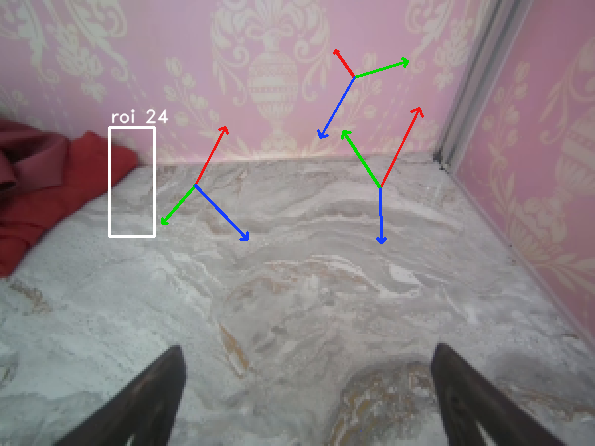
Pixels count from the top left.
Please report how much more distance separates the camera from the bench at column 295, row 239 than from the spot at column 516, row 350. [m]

0.100

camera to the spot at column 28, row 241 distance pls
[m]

0.310

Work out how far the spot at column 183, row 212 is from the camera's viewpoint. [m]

0.359

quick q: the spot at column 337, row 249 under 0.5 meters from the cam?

yes

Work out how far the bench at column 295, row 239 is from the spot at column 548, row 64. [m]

0.376

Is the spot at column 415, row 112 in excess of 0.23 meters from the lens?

yes

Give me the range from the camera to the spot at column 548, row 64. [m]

0.298

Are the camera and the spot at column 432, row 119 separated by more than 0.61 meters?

no

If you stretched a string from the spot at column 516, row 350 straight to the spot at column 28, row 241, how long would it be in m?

0.532

